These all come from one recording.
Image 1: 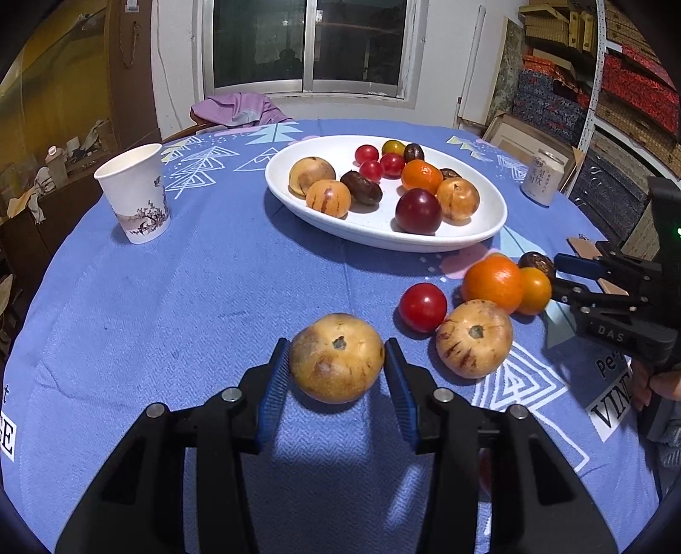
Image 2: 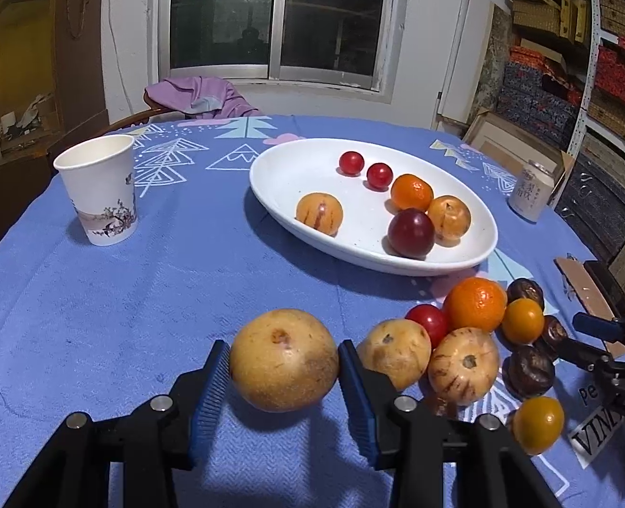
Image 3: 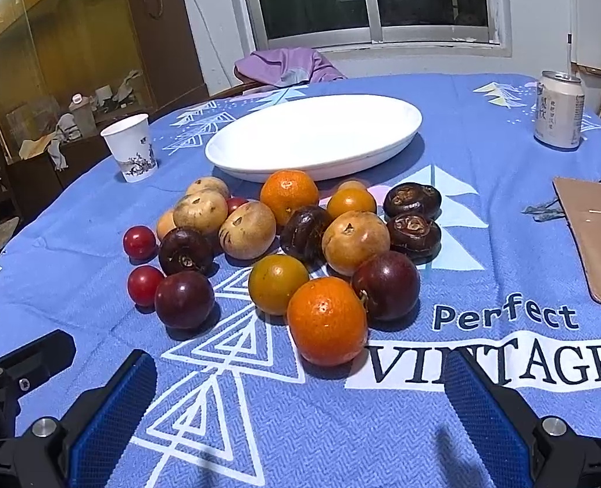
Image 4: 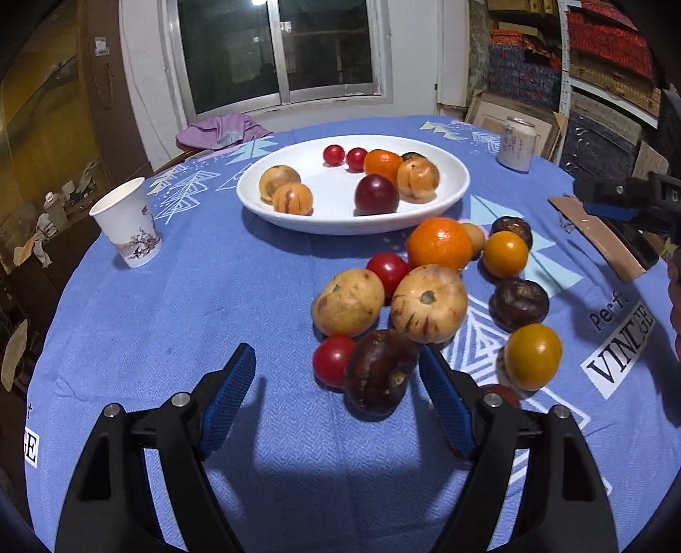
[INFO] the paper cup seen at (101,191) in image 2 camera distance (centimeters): 18
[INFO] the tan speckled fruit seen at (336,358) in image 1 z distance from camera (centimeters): 10
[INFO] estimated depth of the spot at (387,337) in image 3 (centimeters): 19
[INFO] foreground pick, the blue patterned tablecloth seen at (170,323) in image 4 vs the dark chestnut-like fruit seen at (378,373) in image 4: dark chestnut-like fruit
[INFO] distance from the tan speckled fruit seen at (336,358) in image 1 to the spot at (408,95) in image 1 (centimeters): 158
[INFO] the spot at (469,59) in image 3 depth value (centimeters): 123
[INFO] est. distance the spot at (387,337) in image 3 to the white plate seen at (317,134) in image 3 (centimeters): 33
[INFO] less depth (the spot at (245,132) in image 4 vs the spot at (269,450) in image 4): spot at (269,450) in image 4
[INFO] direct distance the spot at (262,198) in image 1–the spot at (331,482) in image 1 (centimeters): 26
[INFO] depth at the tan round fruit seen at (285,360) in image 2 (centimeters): 10
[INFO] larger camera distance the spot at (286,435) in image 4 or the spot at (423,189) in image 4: spot at (423,189) in image 4
